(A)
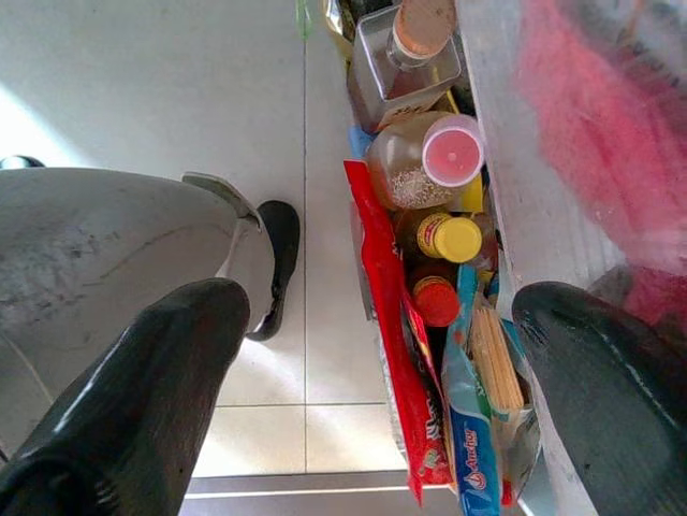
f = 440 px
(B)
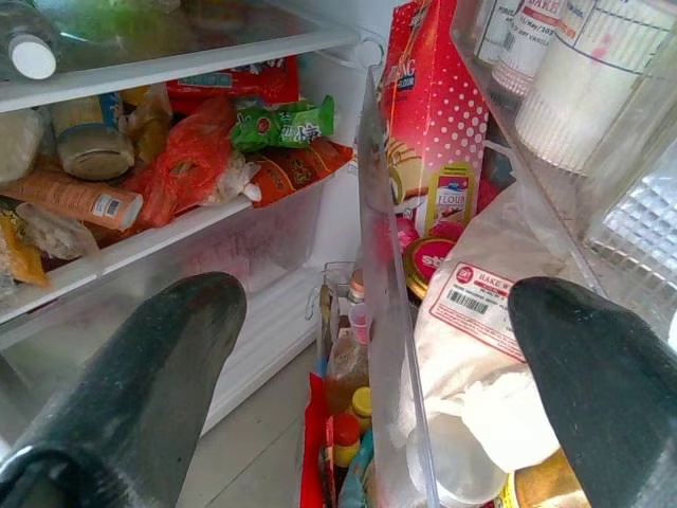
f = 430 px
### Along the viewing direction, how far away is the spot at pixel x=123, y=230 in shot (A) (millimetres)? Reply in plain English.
Looks like 131 mm.

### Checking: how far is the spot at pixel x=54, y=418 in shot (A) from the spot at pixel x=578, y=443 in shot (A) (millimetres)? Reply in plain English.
85 mm or so.

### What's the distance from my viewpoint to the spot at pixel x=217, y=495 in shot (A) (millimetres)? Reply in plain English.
Looks like 683 mm.

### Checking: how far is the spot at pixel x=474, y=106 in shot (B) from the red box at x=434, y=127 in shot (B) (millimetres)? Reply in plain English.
It's about 35 mm.

